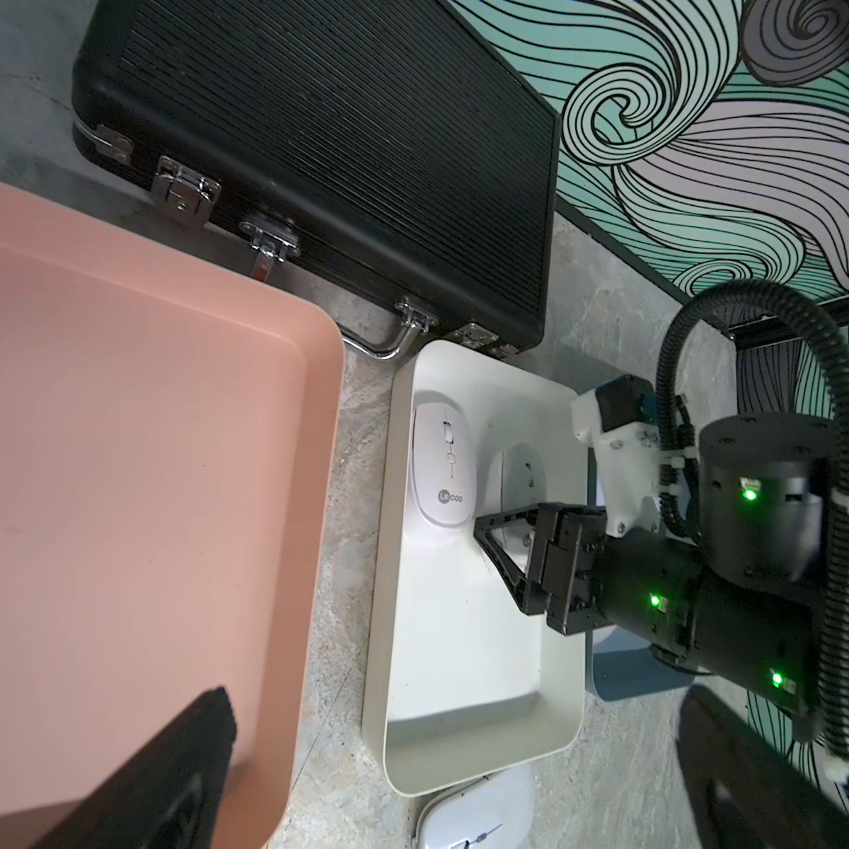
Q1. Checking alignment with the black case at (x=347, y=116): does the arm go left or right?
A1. left

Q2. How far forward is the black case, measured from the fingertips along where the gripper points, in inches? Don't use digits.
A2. ten inches

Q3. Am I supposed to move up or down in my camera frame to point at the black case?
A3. up

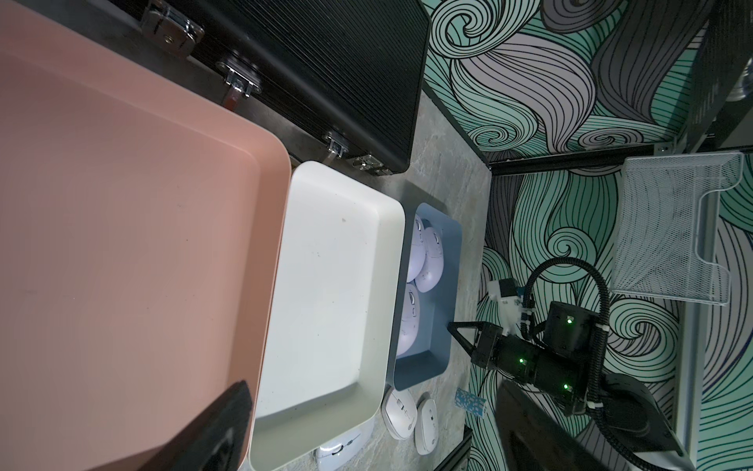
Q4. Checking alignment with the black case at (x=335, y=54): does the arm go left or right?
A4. left

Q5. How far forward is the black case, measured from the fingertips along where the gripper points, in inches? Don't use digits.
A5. nine inches

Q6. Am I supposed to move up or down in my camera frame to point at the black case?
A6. up

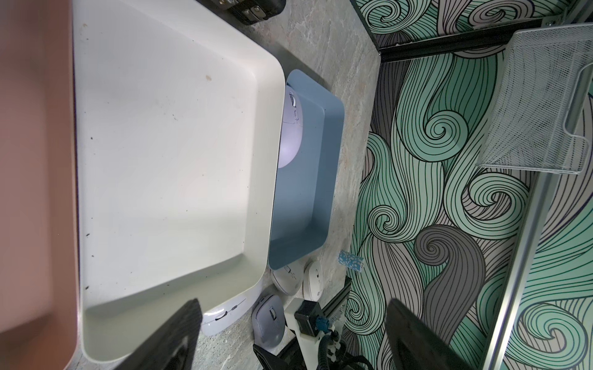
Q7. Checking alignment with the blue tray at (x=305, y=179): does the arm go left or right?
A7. right

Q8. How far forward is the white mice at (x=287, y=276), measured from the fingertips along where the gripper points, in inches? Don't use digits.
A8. eight inches

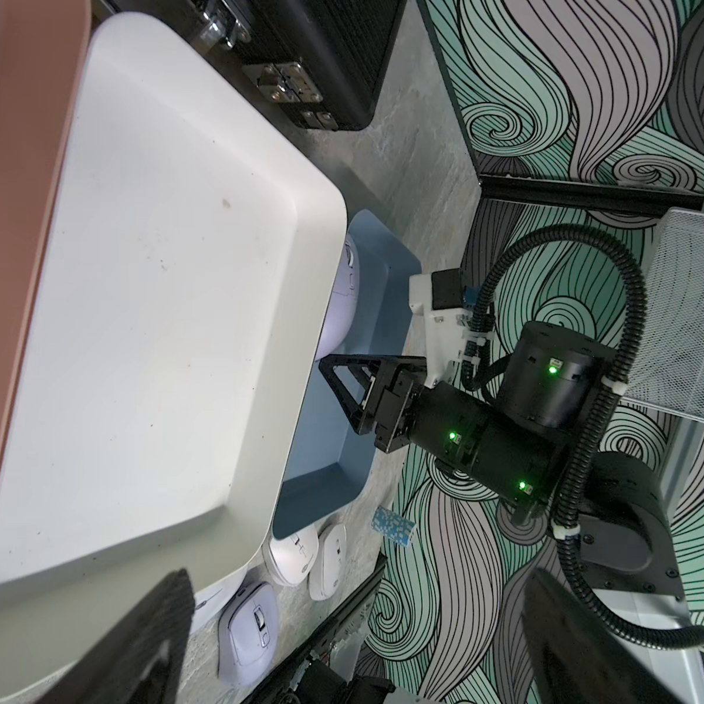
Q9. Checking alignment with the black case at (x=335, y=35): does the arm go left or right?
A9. left

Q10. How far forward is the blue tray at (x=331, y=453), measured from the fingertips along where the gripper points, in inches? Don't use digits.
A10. twelve inches

